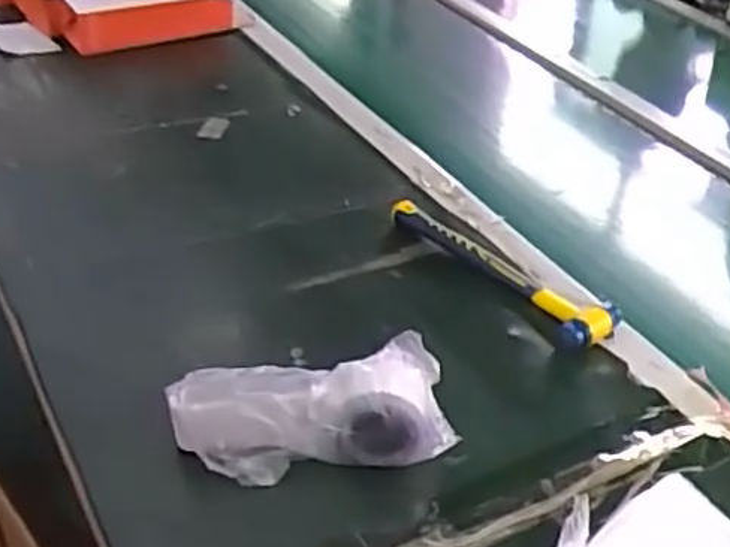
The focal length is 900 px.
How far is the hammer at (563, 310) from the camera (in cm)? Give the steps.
Edges: (393, 221), (613, 336)
True span across the view ≈ 21.7 cm
Apparent span = sqrt((613 - 393)^2 + (336 - 221)^2) = 248 px
Depth = focal length * true span / apparent span = 900 * 21.7 / 248 = 78.8 cm
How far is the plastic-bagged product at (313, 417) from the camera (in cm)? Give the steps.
Edges: (173, 430), (439, 380)
True span across the view ≈ 18.1 cm
Apparent span = sqrt((439 - 173)^2 + (430 - 380)^2) = 271 px
Depth = focal length * true span / apparent span = 900 * 18.1 / 271 = 60.1 cm
